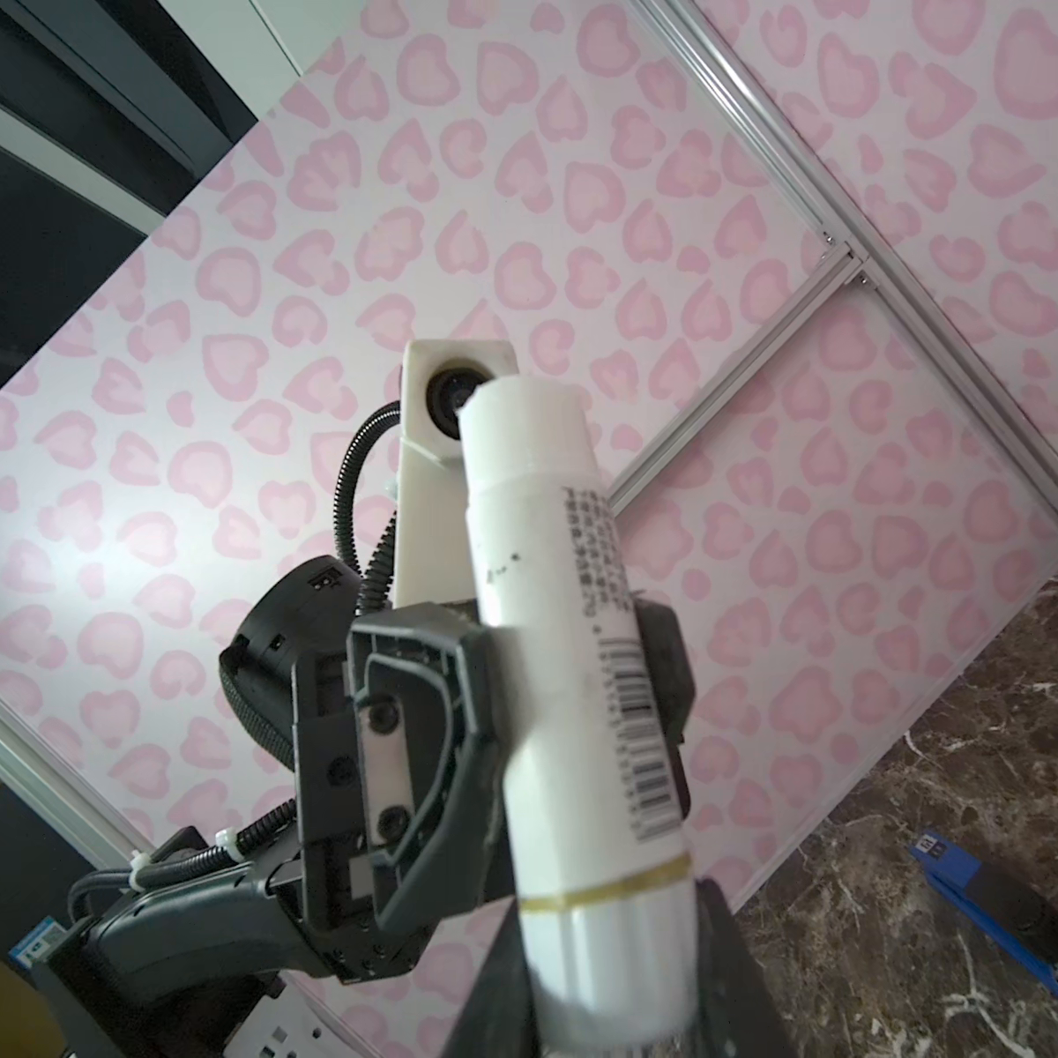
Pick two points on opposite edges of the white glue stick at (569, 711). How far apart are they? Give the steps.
True size ≈ 2.0 cm
Edge pixels: (504, 720), (652, 701)
Size in the image = sqrt((652 - 504)^2 + (720 - 701)^2) = 149 px
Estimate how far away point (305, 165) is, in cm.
66.2
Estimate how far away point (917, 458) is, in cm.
71.0
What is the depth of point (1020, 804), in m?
0.479
